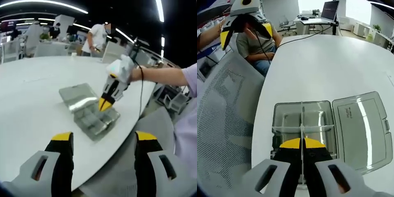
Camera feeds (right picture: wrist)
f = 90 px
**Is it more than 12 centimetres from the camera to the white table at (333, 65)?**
yes

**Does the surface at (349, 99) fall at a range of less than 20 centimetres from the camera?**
yes

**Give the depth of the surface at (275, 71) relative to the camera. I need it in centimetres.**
about 31.7 centimetres

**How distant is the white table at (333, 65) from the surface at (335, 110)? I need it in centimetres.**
about 21.2 centimetres

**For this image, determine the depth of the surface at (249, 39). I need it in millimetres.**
about 619 millimetres

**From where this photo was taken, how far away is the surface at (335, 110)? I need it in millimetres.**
about 159 millimetres

